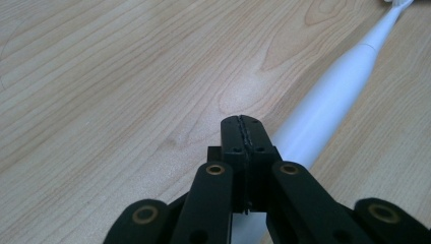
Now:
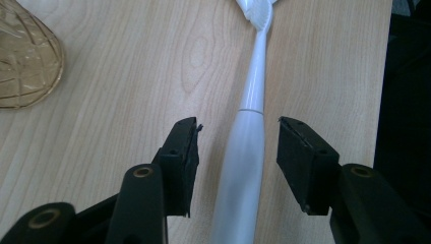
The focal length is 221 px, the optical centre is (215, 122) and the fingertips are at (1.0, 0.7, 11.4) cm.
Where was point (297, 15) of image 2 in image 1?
[425, 21]
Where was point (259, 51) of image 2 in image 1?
[392, 16]
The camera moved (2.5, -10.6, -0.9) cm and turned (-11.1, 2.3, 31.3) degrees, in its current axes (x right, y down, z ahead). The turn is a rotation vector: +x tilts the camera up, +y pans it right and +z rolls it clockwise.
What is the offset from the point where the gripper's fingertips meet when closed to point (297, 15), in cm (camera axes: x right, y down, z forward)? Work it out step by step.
Same point in image 1: (425, 21)
Lens distortion: small
Without the rotation = (425, 21) rotated by (11.1, -2.3, -31.3) degrees = (338, -141)
Shift in y = -141 - 15 = -156 px
Pixels from centre = -141 - 122 = -263 px
Depth = (focal length * move down - pixels from centre * move ahead) / shift = (221 * (-10.6) - (-263) * (-0.9)) / (-156) = (-2342.6 - 236.7) / (-156) = -2579.3 / (-156) = 16.5 cm
Right of the camera = (x - centre x) * depth / focal length = (297 - 215) * 16.5 / 221 = 6.1 cm
Down from the camera = (y - centre y) * depth / focal length = (15 - 122) * 16.5 / 221 = -8.0 cm
From the fingertips = (right, down, depth) - fingertips = (6.1, -8.0, 16.5) - (1.0, 0.7, 11.4) = (5.1, -8.7, 5.1) cm
Between the fingers? no
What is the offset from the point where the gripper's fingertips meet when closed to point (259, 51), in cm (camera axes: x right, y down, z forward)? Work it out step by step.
Same point in image 1: (392, 16)
Lens distortion: small
Without the rotation = (392, 16) rotated by (11.1, -2.3, -31.3) degrees = (303, -127)
Shift in y = -127 - 51 = -178 px
Pixels from centre = -127 - 122 = -249 px
Depth = (focal length * move down - pixels from centre * move ahead) / shift = (221 * (-10.6) - (-249) * (-0.9)) / (-178) = (-2342.6 - 224.1) / (-178) = -2566.7 / (-178) = 14.4 cm
Right of the camera = (x - centre x) * depth / focal length = (259 - 215) * 14.4 / 221 = 2.9 cm
Down from the camera = (y - centre y) * depth / focal length = (51 - 122) * 14.4 / 221 = -4.6 cm
From the fingertips = (right, down, depth) - fingertips = (2.9, -4.6, 14.4) - (1.0, 0.7, 11.4) = (1.9, -5.3, 3.0) cm
Between the fingers? no
